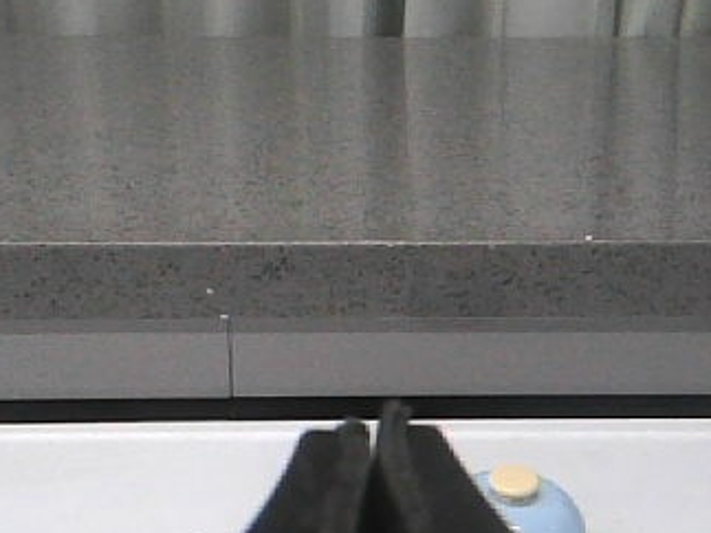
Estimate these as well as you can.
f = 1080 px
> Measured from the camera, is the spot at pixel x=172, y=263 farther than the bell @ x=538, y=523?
Yep
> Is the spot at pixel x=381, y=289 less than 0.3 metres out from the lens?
Nope
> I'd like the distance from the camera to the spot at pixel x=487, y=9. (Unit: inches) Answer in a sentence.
The distance from the camera to the spot at pixel x=487, y=9 is 43.5 inches.
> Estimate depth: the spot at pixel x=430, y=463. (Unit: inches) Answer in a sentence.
The distance from the camera to the spot at pixel x=430, y=463 is 4.4 inches.
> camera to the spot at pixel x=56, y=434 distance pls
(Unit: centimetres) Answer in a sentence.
Relative to the camera, the spot at pixel x=56, y=434 sits at a depth of 53.8 centimetres.
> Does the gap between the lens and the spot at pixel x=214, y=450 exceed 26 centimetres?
Yep
